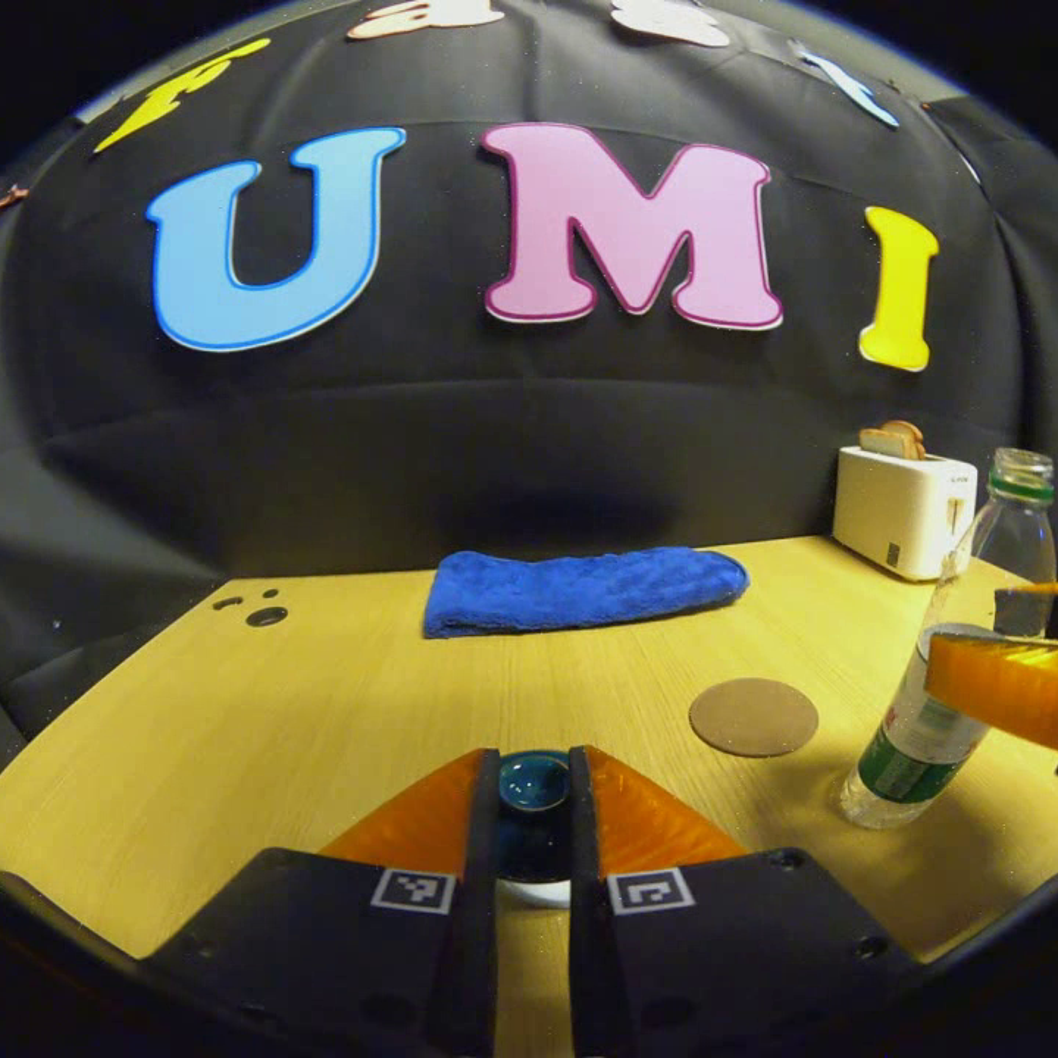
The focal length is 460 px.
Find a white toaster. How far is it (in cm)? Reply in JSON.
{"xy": [901, 512], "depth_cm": 44.0}
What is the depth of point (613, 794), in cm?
10.5
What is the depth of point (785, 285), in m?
0.456
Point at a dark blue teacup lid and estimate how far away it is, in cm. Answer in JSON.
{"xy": [532, 782], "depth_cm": 11.9}
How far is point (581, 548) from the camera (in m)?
0.614
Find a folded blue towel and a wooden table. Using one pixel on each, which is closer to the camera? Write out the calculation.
Folded blue towel: at (585, 588), depth ≈ 51.2 cm
Wooden table: at (288, 720), depth ≈ 31.4 cm
Comparison: 31.4 < 51.2
Answer: wooden table
